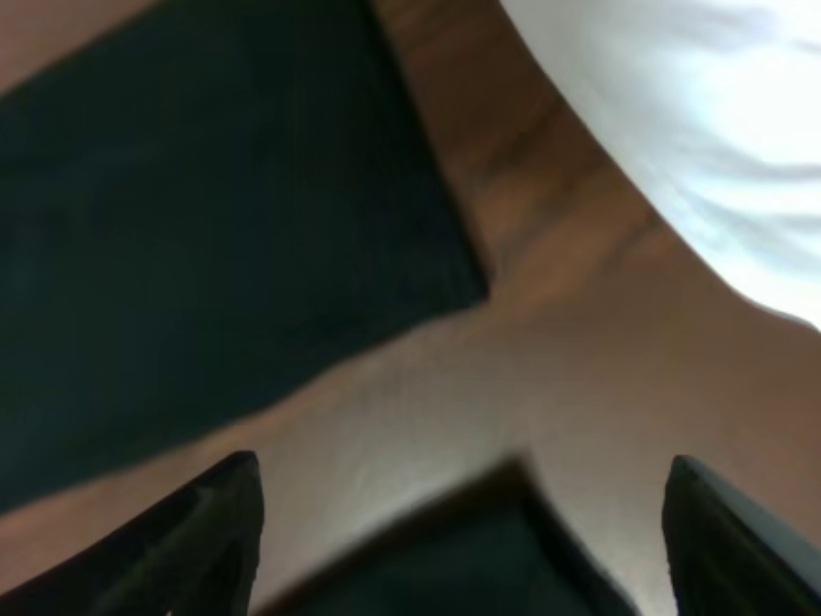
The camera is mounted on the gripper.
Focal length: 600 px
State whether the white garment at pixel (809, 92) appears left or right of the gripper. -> Hmm, right.
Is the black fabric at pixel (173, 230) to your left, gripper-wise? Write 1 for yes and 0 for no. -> 1
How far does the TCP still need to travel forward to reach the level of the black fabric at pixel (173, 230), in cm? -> Roughly 10.6 centimeters ahead of the tips.
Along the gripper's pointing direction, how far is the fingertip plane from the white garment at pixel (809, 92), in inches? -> 3.8 inches along the approach axis.
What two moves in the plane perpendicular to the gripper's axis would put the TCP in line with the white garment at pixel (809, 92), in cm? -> It's 9.3 centimeters right and 5.2 centimeters up.
